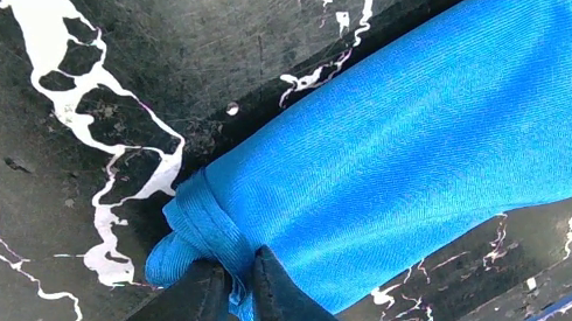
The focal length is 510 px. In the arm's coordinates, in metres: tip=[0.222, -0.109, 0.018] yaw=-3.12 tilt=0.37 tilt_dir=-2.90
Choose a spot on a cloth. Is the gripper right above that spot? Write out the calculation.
Cloth: at (552, 83)
Going straight down, the gripper lands at: (233, 239)
Error right in the picture ≈ 0.070 m
Error up in the picture ≈ 0.054 m
Picture right, in the arm's axes = (cos(yaw), sin(yaw)) = (cos(-3.12), sin(-3.12)) = (-1.000, -0.022)
Picture up, in the arm's axes = (-sin(yaw), cos(yaw)) = (0.022, -1.000)
Move = error right * picture right + error up * picture up = 0.070 * (-1.000, -0.022) + 0.054 * (0.022, -1.000) = (-0.069, -0.056) m
Target = tip + move = (0.222, -0.109) + (-0.069, -0.056) = (0.153, -0.165) m
Distance to move = sqrt((-0.069)^2 + (-0.056)^2) = 0.089 m
Lined up (within 0.02 m)? 0.089 >= 0.02, so no
